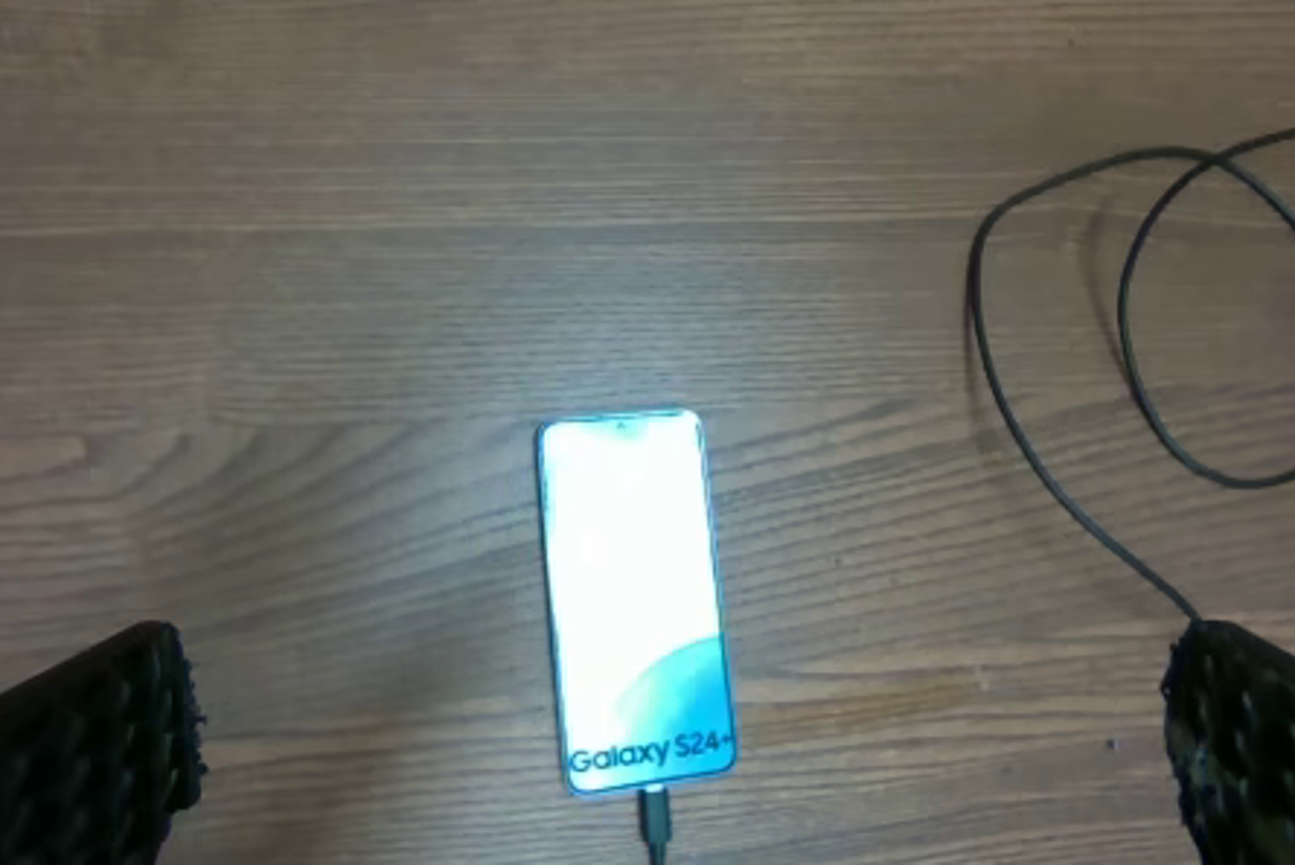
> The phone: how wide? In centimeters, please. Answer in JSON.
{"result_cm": 7.3}
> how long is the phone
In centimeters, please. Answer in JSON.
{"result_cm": 15.7}
